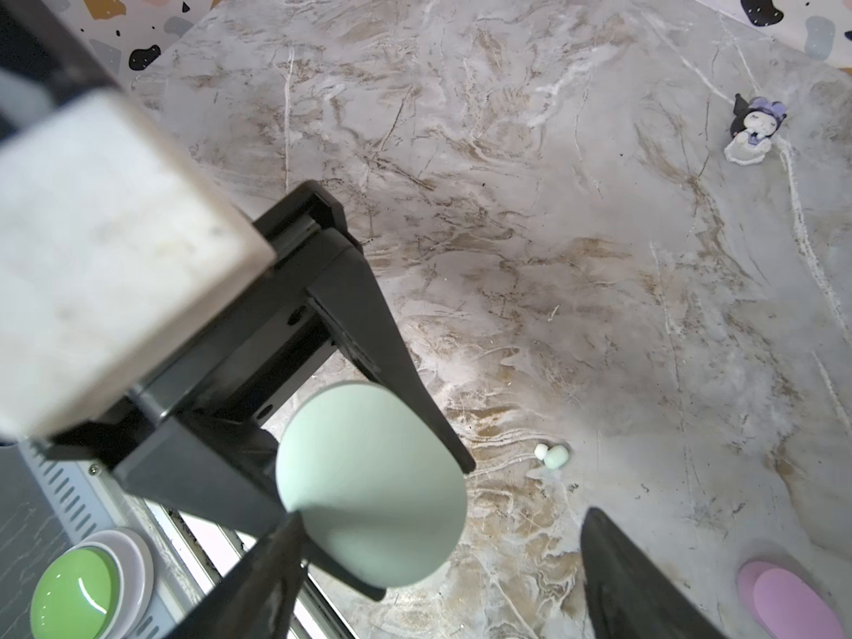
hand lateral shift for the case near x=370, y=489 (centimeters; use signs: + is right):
-1.9
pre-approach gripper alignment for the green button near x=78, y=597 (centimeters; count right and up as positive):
-29.6, -23.4
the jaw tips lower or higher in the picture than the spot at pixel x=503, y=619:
higher
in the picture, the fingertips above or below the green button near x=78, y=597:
above
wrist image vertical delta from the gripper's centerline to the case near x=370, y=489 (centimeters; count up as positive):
+0.4
